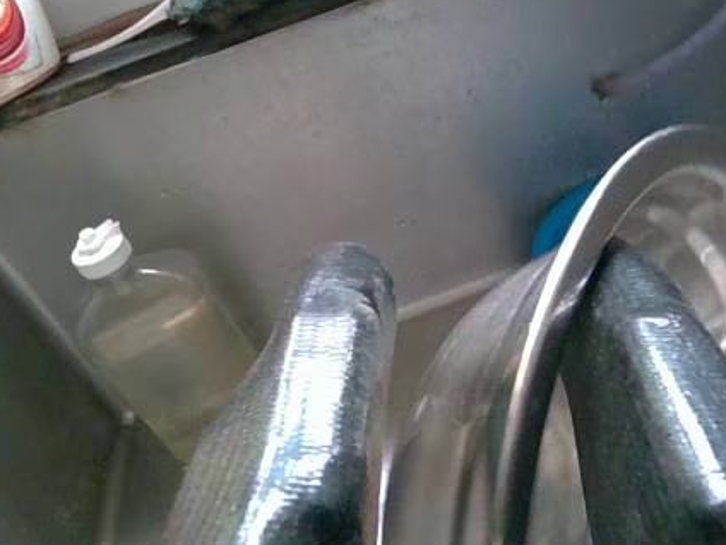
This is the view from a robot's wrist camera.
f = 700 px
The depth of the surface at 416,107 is 39 centimeters.
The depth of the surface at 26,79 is 37 centimeters.
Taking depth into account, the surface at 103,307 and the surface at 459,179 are 22 centimeters apart.
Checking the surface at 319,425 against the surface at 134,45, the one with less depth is the surface at 319,425.
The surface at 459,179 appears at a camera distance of 42 centimeters.
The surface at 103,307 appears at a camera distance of 37 centimeters.
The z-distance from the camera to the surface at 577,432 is 8 centimeters.
